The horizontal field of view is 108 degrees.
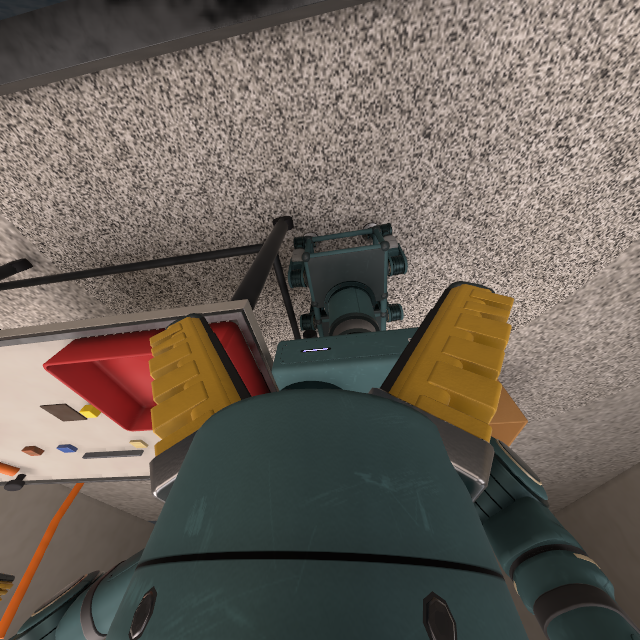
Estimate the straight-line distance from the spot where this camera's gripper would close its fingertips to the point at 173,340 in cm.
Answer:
6.7

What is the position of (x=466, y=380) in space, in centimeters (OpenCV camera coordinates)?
(3.9, 1.6, 6.1)

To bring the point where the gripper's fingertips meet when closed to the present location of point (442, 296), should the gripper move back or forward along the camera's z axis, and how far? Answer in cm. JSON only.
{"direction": "back", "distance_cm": 2.2}

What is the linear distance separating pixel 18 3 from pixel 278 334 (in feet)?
4.719

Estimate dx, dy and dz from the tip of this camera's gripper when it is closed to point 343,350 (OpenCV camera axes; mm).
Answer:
(49, 63, 373)

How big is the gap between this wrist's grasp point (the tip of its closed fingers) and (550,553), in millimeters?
384

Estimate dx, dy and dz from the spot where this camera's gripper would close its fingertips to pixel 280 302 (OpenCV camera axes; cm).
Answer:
(-25.6, -11.5, 137.4)

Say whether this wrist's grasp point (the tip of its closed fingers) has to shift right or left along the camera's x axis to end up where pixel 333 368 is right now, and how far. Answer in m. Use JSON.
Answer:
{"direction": "right", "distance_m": 0.026}

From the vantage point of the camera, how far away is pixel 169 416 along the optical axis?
0.218ft

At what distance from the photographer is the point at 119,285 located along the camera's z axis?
1437 millimetres

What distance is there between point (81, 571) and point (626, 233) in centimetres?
774.5

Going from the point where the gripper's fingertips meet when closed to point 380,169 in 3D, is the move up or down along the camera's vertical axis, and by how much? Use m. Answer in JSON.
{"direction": "up", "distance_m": 0.680}

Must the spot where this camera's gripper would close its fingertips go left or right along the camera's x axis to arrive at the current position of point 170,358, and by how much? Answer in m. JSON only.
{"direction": "left", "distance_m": 0.058}

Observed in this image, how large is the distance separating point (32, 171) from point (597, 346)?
351.1 centimetres

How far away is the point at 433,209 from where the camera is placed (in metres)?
1.138

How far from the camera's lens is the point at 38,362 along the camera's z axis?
586 millimetres

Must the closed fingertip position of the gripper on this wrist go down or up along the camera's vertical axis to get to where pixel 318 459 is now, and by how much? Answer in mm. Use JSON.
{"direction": "down", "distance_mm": 20}

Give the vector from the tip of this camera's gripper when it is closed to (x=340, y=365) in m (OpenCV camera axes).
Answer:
(0.040, 0.090, 0.348)

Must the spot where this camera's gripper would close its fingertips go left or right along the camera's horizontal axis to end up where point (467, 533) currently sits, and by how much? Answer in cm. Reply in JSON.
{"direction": "right", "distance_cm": 2.1}

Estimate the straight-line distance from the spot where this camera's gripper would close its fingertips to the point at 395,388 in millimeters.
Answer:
60
